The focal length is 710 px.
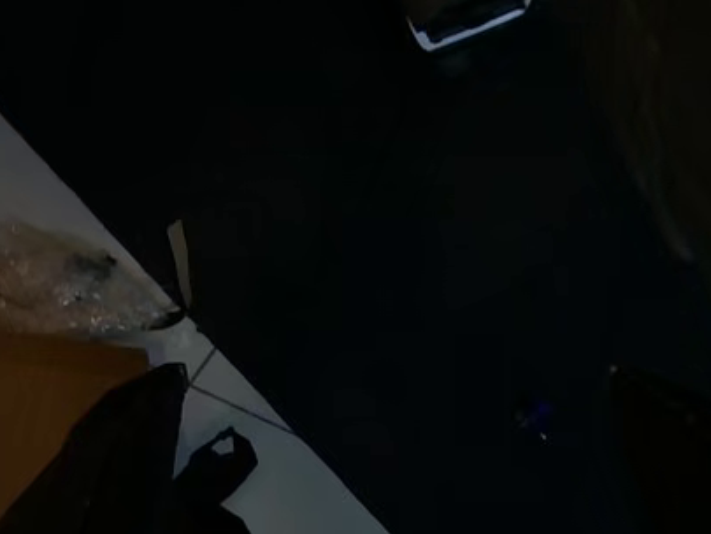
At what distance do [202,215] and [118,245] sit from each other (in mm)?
90

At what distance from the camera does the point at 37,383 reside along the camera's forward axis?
600 millimetres

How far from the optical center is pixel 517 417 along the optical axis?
87.3 centimetres

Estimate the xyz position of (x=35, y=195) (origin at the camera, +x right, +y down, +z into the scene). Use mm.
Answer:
(-309, -69, 670)

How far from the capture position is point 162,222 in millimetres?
705

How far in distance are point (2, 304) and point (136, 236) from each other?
0.508 ft

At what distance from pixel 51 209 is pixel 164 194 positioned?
0.109 m

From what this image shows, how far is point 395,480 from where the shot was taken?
2.950 ft

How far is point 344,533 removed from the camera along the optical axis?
91.3 centimetres

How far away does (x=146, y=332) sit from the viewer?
2.378 feet

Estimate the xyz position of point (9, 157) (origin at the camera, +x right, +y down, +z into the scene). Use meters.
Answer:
(-0.325, -0.103, 0.652)

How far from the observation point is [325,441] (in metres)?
0.854

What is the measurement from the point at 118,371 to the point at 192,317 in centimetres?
13.2

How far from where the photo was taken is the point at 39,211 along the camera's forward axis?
2.222 feet

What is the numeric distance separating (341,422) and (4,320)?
39.6cm

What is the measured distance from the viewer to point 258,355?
78.6cm

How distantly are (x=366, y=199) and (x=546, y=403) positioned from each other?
1.181 feet

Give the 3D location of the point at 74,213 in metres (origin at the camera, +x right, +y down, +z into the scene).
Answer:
(-0.277, -0.053, 0.684)
